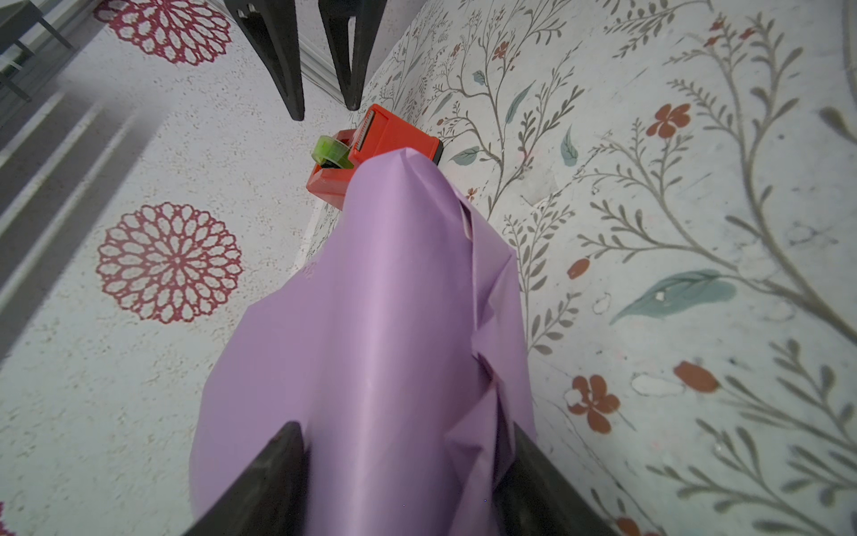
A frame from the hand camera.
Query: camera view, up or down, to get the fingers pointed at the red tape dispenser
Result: up
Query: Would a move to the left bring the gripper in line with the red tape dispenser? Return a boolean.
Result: True
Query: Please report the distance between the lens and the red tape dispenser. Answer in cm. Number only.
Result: 22.8
